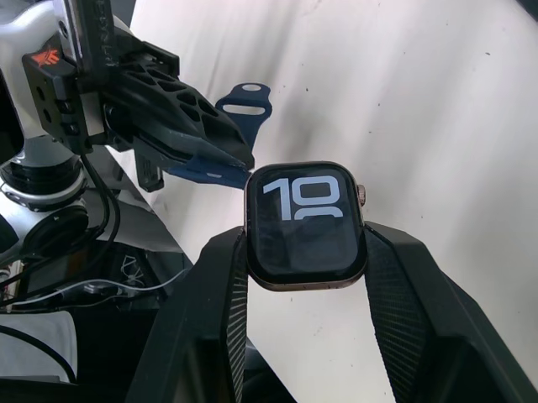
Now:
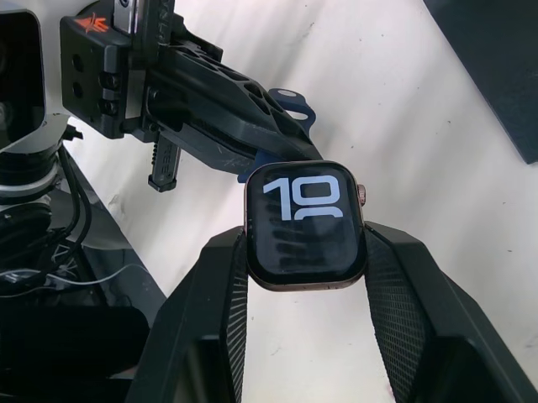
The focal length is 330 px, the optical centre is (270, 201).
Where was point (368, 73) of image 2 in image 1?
[351, 54]
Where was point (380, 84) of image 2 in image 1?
[362, 64]
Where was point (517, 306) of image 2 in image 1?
[509, 279]
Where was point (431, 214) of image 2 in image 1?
[418, 190]
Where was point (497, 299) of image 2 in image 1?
[488, 273]
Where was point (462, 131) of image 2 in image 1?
[444, 99]
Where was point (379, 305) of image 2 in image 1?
on the gripper
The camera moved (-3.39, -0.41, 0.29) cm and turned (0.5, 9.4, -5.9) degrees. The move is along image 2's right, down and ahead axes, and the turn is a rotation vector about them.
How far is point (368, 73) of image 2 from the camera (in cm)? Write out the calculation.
Match in image 1: (351, 54)
Lens distortion: small
With the camera's turn undone = (351, 54) rotated by (-0.5, -9.4, 5.9) degrees = (309, 68)
Disparity in x = 309 - 368 = -59 px
Pixels from centre = 309 - 270 = 39 px
Depth = (focal length × move right - pixels from centre × move ahead) / disparity = (330 × (-3.39) - 39 × 0.29) / (-59) = (-1118.7 - 11.31) / (-59) = -1130.01 / (-59) = 19.2 cm
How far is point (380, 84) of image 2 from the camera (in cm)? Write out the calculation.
Match in image 1: (362, 64)
Lens distortion: small
With the camera's turn undone = (362, 64) rotated by (-0.5, -9.4, 5.9) degrees = (318, 79)
Disparity in x = 318 - 380 = -62 px
Pixels from centre = 318 - 270 = 48 px
Depth = (focal length × move right - pixels from centre × move ahead) / disparity = (330 × (-3.39) - 48 × 0.29) / (-62) = (-1118.7 - 13.92) / (-62) = -1132.62 / (-62) = 18.3 cm
